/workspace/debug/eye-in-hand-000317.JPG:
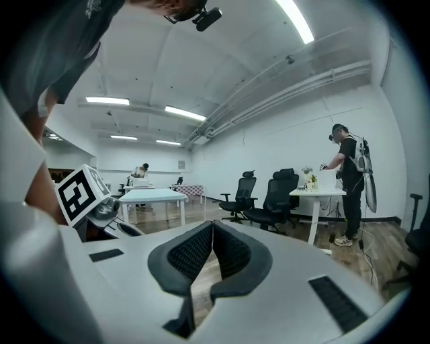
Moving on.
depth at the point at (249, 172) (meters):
2.23
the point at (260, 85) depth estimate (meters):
1.96
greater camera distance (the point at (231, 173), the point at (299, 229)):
point at (231, 173)
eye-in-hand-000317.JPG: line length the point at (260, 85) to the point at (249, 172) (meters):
2.23
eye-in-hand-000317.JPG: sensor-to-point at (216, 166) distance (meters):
4.38
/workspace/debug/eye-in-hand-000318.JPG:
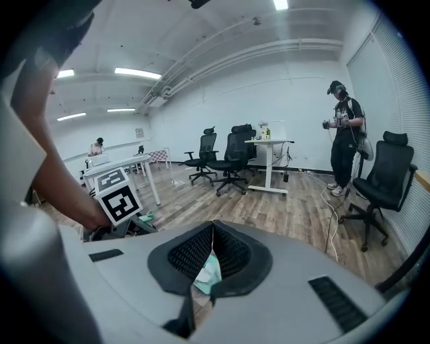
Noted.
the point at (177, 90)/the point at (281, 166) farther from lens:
point at (177, 90)
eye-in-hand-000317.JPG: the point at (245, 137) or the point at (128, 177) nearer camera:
point at (245, 137)
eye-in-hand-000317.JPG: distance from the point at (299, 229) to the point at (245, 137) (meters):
2.87
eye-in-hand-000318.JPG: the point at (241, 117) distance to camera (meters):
2.39
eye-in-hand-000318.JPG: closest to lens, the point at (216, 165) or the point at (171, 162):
point at (216, 165)
